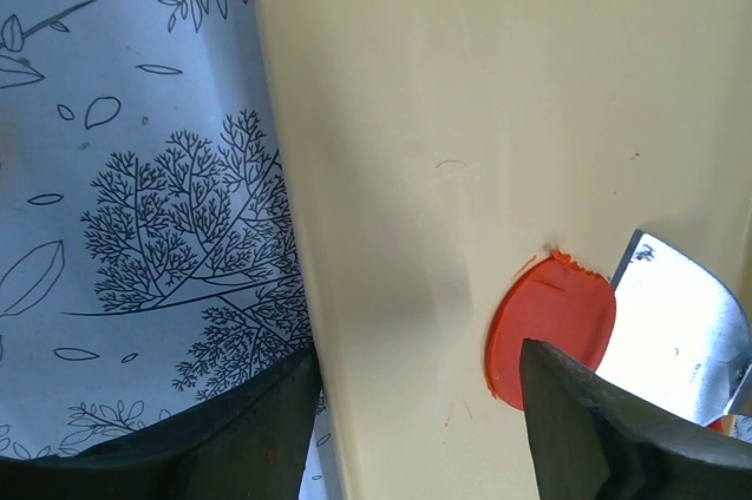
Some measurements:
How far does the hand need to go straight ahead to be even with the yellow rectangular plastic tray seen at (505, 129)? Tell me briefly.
Close to 5.5 centimetres.
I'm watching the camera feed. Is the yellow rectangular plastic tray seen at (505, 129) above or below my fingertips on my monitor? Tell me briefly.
The yellow rectangular plastic tray seen at (505, 129) appears above the fingertips in the image.
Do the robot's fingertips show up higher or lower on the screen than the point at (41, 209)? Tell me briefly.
In the image, the robot's fingertips appear lower than the point at (41, 209).
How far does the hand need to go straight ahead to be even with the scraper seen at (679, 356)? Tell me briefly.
Close to 3.6 centimetres.
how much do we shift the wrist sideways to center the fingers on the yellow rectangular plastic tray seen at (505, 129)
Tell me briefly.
Looks like 2.6 centimetres right.
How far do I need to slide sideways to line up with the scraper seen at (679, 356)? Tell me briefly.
11.1 centimetres right or so.
